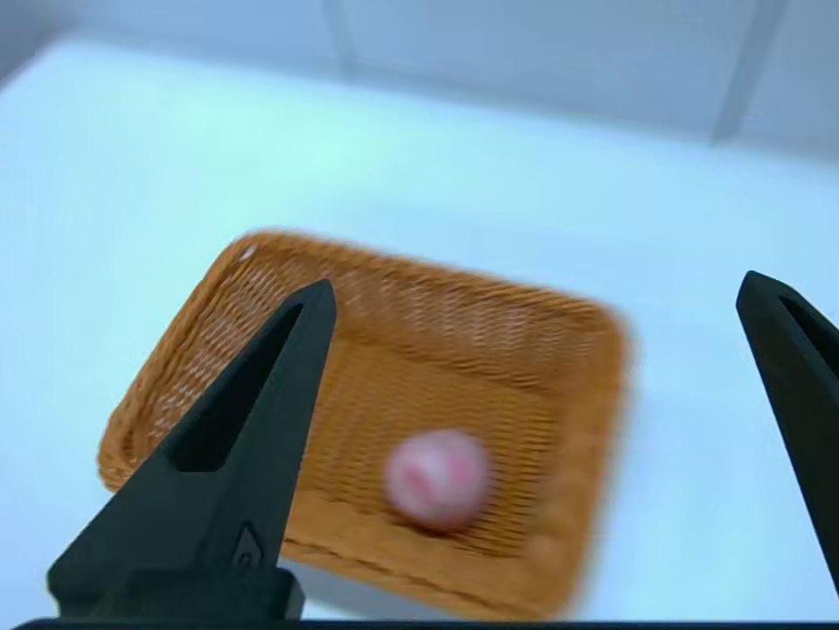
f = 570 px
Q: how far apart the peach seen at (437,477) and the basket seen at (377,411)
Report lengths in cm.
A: 9 cm.
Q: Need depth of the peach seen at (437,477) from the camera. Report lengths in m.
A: 0.33 m.
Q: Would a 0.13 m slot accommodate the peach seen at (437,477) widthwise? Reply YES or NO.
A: YES.
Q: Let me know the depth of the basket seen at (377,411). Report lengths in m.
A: 0.41 m.
